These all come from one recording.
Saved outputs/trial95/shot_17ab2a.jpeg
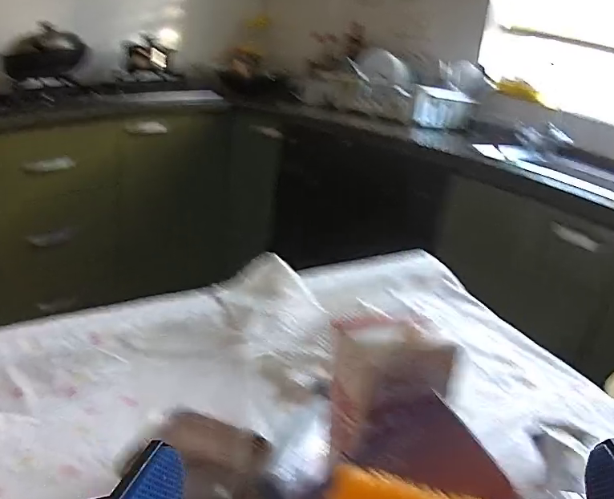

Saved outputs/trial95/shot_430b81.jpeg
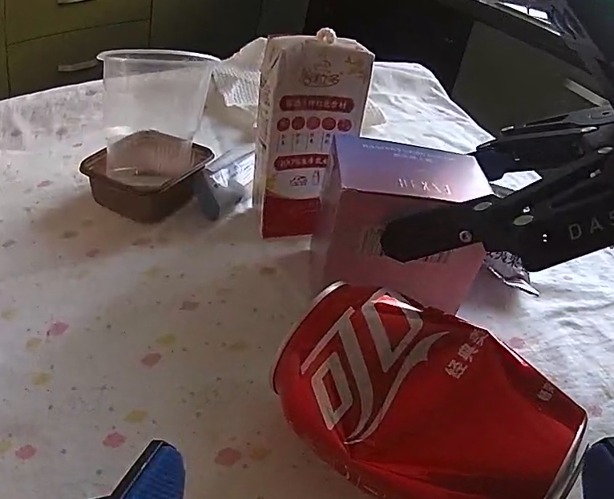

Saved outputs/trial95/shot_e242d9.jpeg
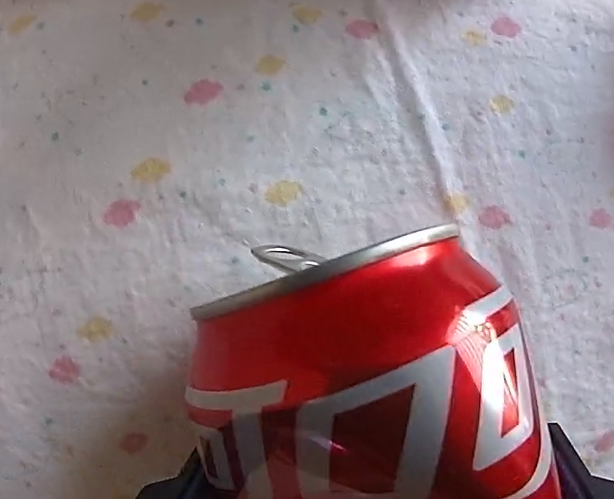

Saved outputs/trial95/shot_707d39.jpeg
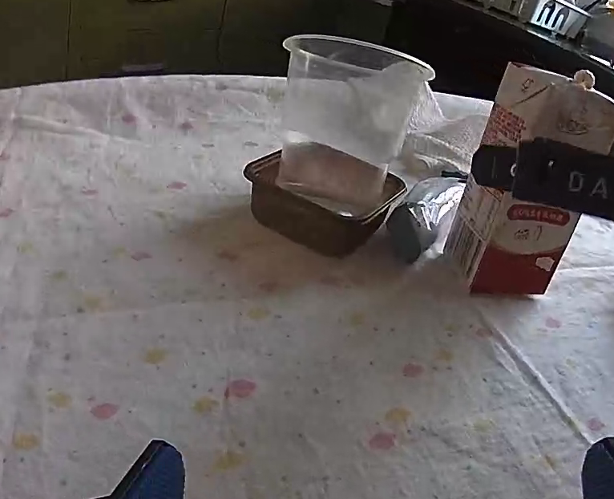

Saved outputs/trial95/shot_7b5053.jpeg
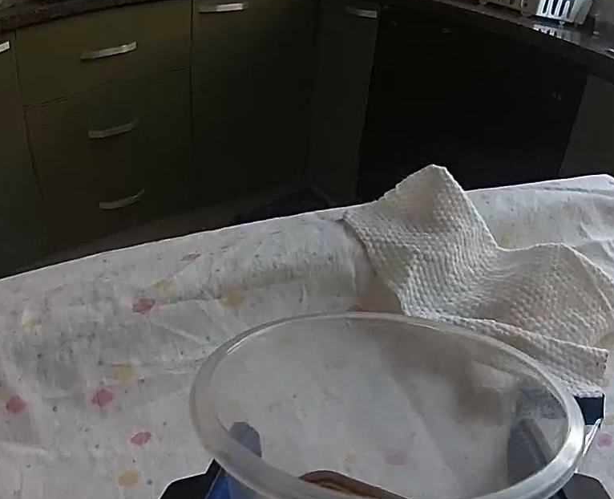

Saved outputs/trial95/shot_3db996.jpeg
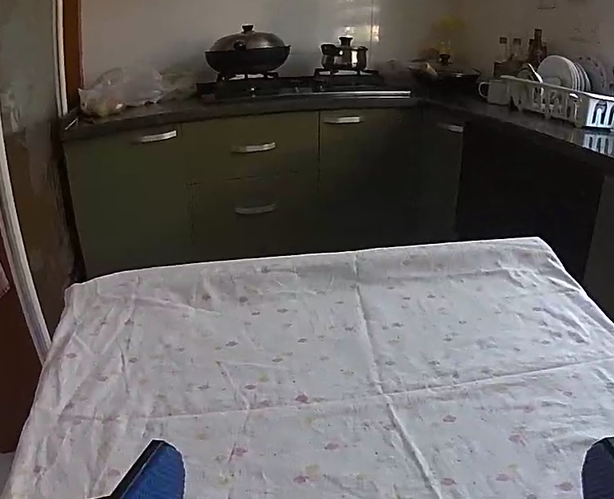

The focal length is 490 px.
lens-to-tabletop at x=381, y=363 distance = 433mm
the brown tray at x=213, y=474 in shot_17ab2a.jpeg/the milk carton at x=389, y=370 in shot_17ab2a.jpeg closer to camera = the milk carton
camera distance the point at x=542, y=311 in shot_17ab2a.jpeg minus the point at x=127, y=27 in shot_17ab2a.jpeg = -835mm
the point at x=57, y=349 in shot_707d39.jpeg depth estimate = 167mm
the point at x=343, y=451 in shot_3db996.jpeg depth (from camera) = 339mm
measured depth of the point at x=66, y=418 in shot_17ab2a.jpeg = 291mm
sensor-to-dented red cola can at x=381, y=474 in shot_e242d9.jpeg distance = 71mm
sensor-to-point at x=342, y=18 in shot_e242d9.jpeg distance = 137mm
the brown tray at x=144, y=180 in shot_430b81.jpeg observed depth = 282mm
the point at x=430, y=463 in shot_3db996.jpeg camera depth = 322mm
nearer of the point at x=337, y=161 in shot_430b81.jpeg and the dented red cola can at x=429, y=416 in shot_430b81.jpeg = the dented red cola can at x=429, y=416 in shot_430b81.jpeg
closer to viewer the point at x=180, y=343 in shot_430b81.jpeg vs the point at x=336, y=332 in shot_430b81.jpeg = the point at x=336, y=332 in shot_430b81.jpeg
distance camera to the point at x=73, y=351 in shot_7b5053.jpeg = 197mm
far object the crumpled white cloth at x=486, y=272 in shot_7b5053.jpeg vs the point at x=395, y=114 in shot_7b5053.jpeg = the point at x=395, y=114 in shot_7b5053.jpeg
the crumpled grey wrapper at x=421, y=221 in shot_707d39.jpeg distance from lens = 243mm
